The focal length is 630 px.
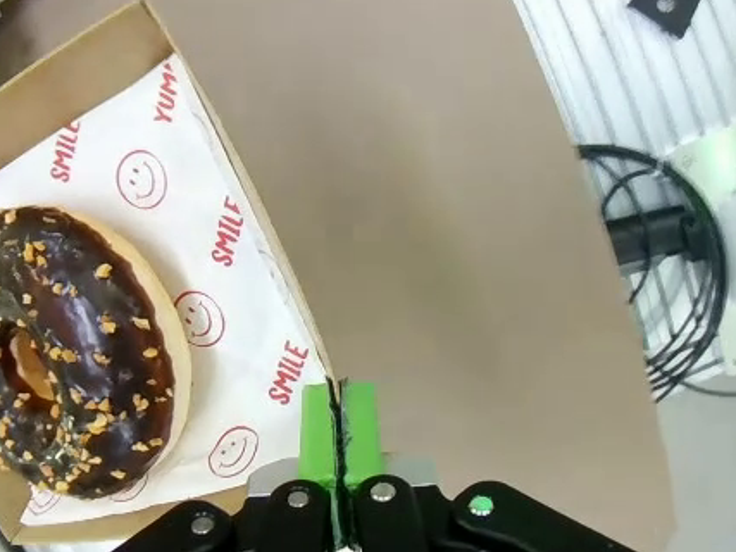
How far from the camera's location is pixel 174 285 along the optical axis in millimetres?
168

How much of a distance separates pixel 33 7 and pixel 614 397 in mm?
555

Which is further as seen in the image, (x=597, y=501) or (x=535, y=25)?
(x=535, y=25)

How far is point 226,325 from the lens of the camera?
0.557ft

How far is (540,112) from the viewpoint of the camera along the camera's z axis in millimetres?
404

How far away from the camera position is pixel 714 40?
504mm

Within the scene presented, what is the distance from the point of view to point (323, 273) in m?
0.447

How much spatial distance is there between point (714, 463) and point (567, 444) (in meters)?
0.900

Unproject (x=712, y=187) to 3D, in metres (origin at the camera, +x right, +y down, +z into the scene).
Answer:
(0.320, -0.076, 0.513)

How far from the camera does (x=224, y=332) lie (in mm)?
170

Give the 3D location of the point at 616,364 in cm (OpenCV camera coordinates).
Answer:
(18.6, 6.8, 44.0)

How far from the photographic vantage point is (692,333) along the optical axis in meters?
0.536

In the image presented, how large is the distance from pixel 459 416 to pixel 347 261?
0.477 feet

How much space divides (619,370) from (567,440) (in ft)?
0.222

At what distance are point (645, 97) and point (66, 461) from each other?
551 millimetres

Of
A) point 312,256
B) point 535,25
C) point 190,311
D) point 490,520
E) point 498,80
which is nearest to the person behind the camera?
point 490,520

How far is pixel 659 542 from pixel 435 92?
42.0 centimetres

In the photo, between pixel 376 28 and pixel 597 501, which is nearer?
pixel 376 28

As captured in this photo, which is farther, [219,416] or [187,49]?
[187,49]

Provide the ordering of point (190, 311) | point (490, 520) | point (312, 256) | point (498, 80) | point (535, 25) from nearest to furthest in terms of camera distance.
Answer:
1. point (490, 520)
2. point (190, 311)
3. point (498, 80)
4. point (312, 256)
5. point (535, 25)

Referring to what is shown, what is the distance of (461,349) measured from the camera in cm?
45.0

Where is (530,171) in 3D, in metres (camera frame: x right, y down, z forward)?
(0.112, -0.070, 0.415)

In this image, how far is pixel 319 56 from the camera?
41.1cm
